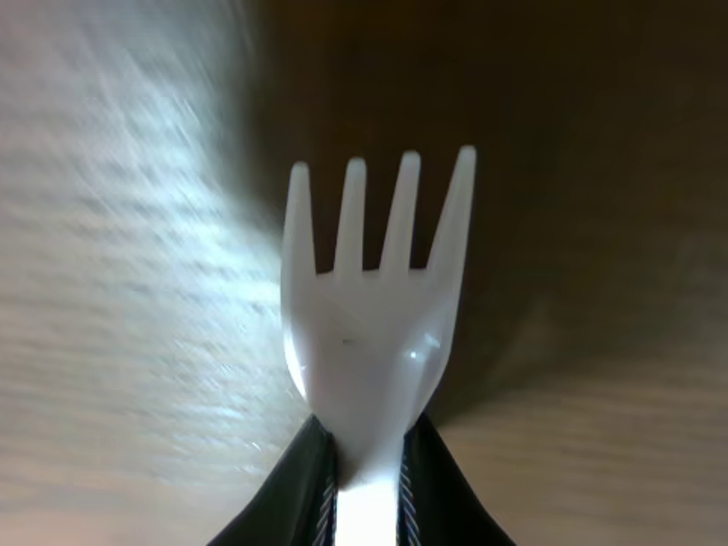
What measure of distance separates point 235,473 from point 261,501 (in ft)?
0.178

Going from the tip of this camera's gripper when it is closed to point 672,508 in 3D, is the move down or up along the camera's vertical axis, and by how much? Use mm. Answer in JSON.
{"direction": "down", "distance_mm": 23}

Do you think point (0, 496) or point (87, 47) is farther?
point (0, 496)

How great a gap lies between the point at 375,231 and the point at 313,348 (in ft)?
0.074

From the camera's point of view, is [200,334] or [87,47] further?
[200,334]

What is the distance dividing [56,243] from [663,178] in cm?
8.4

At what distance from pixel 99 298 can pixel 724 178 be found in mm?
91

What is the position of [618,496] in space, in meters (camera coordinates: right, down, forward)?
(0.061, 0.053, 0.117)

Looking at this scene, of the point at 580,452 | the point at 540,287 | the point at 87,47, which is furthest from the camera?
the point at 580,452

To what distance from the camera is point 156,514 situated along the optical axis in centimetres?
13.1

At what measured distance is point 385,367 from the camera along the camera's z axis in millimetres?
79

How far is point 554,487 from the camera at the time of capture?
0.375 ft

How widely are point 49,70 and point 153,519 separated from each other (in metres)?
0.121

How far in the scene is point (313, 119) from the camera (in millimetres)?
58

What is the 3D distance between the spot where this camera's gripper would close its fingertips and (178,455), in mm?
45

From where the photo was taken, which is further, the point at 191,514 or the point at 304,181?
the point at 191,514

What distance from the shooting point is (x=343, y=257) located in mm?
69

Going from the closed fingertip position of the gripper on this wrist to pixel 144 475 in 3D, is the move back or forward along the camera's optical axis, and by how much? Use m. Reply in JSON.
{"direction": "forward", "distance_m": 0.022}

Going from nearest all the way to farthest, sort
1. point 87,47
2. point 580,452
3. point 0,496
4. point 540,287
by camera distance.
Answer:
point 87,47
point 540,287
point 580,452
point 0,496

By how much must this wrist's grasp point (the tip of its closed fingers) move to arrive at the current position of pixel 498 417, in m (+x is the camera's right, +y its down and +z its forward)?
(0.027, -0.006, 0.002)

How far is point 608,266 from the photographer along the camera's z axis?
71 millimetres

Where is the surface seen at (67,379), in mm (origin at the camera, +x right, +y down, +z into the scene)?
(-56, 20, 93)

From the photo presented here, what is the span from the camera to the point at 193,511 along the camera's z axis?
0.129 m

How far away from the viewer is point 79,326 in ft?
0.273

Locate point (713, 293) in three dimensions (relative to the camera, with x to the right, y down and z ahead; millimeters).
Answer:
(53, 3, 74)

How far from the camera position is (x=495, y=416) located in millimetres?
96
